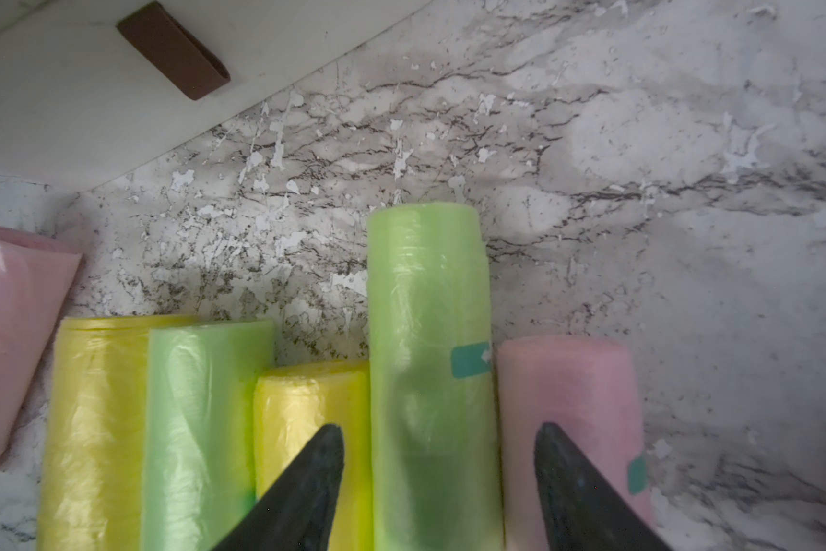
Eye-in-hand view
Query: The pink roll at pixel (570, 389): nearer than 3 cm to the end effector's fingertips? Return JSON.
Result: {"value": false}
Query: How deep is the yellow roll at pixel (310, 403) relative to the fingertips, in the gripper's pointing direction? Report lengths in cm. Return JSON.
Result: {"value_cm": 2.4}
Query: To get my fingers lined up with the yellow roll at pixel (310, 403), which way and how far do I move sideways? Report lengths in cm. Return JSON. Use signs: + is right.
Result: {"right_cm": -4.6}
